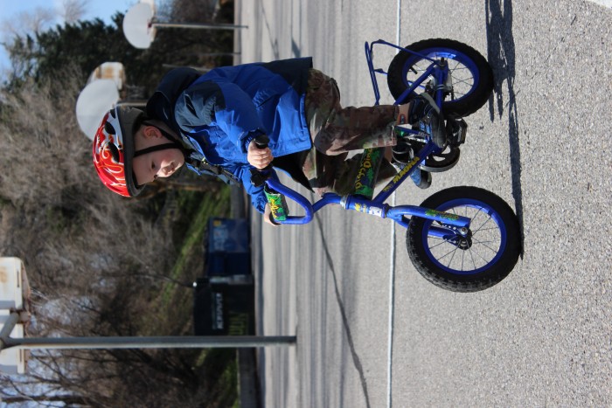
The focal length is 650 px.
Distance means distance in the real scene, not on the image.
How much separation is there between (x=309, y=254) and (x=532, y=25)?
5.55 metres

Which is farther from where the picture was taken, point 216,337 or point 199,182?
point 199,182

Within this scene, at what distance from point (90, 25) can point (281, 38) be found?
17506 millimetres

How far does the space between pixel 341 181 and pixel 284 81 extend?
36.0 inches

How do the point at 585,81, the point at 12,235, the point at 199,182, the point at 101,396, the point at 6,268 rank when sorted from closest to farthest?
the point at 585,81 → the point at 6,268 → the point at 101,396 → the point at 12,235 → the point at 199,182

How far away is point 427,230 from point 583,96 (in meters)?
1.17

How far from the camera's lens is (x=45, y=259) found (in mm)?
16219

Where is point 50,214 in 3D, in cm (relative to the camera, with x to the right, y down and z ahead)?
(-752, 31, 1922)

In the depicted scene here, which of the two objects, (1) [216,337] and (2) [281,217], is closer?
(2) [281,217]

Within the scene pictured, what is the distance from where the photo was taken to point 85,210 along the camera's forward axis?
19.2 meters

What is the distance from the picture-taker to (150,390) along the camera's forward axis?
14.6 metres

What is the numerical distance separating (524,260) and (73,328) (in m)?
12.5

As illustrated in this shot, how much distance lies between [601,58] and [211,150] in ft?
7.55

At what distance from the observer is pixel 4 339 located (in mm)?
6152

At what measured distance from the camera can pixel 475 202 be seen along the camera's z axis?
13.0 ft

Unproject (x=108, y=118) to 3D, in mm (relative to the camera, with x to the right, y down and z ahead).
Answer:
(-1240, -539, 4109)

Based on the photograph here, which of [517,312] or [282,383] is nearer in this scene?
[517,312]

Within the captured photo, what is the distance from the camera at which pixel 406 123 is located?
4137 millimetres

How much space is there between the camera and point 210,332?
13.1 m

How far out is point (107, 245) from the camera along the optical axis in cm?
1692

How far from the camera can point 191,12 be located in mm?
24172

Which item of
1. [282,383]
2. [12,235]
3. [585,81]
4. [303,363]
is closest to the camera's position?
[585,81]

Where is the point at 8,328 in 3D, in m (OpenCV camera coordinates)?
(-2.84, 1.19, 6.24)
